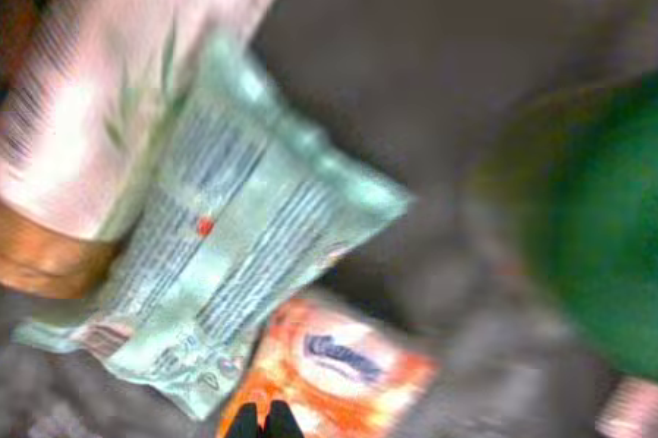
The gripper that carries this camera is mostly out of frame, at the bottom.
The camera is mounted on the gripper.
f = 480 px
the orange packet at (348,377) less than 5cm from the end effector fingertips -> No.
What's the planar correction from the current tool axis to the pale green packet at (224,243) (centimetres)? -> Needs 1.3cm to the left and 1.0cm up to point at the pale green packet at (224,243).
How far off is the pale green packet at (224,243) from whoever took this picture (centimetres)? -> It's about 15.2cm away.
